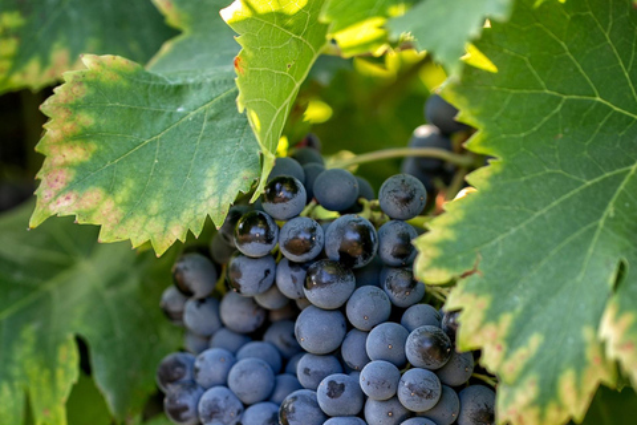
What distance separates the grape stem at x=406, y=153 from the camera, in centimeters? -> 34.5 centimeters
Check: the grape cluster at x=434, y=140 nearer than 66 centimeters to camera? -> yes
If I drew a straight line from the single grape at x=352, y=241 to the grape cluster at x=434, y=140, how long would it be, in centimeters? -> 9.3 centimeters
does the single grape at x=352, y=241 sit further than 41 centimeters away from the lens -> no
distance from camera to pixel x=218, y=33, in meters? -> 0.356 meters
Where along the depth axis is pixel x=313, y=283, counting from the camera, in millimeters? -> 282 millimeters
